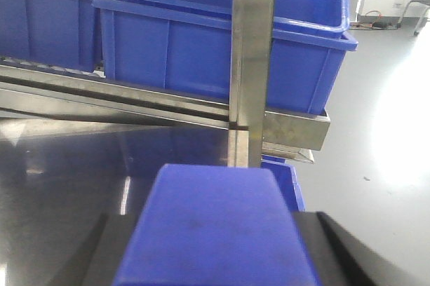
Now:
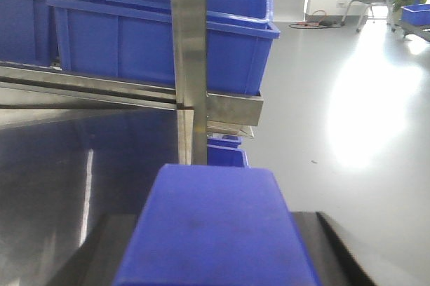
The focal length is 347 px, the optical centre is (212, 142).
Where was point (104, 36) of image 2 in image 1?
[152, 42]
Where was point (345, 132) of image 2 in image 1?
[402, 147]
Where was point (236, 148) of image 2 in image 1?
[283, 163]
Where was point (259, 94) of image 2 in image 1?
[324, 114]
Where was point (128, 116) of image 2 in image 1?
[174, 134]
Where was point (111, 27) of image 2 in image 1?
[161, 33]
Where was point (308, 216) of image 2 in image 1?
on the gripper
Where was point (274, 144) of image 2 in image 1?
[321, 156]
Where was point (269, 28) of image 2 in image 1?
[344, 38]
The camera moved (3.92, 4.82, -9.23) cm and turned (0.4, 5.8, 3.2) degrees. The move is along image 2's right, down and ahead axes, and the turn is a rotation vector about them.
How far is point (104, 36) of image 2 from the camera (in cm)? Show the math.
In image 1: (152, 42)
Lens distortion: small
With the camera's turn undone = (152, 42) rotated by (-0.4, -5.8, -3.2) degrees = (110, 47)
Disparity in y = 47 − 36 = 11 px
Pixels from centre = 47 − 142 = -95 px
Depth = (focal length × move down − pixels from centre × move ahead) ÷ disparity = (347 × 4.82 − (-95) × (-9.23)) ÷ 11 = (1672.54 − 876.85) ÷ 11 = 795.69 ÷ 11 = 72.3 cm
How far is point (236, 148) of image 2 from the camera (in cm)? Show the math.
In image 1: (283, 163)
Lens distortion: small
With the camera's turn undone = (283, 163) rotated by (-0.4, -5.8, -3.2) degrees = (248, 162)
Disparity in y = 162 − 148 = 14 px
Pixels from centre = 162 − 142 = 20 px
Depth = (focal length × move down − pixels from centre × move ahead) ÷ disparity = (347 × 4.82 − 20 × (-9.23)) ÷ 14 = (1672.54 − (-184.6)) ÷ 14 = 1857.14 ÷ 14 = 132.7 cm
